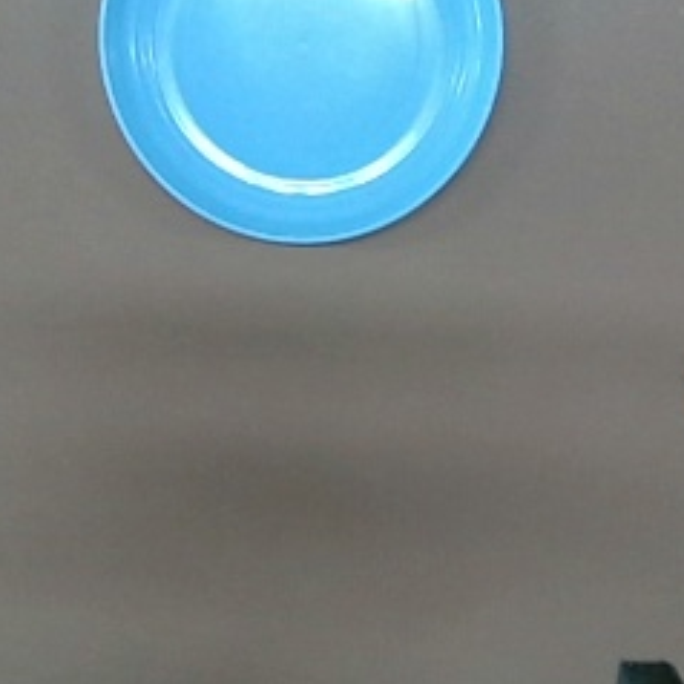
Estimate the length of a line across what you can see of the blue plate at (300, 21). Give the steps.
True size ≈ 19.6 cm
Edges: (102, 38), (501, 38)
Size in pixels = 501 − 102 = 399 px
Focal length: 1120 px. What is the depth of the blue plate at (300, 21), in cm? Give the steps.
Distance = focal length × true size ÷ size in pixels = 1120 × 19.6 ÷ 399 = 55.0 cm
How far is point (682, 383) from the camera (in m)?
0.595
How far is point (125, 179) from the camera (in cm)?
57.8
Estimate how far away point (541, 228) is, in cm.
58.2
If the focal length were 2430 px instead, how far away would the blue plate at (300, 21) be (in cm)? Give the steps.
Distance = focal length × true size ÷ size in pixels = 2430 × 19.6 ÷ 399 = 119.4 cm
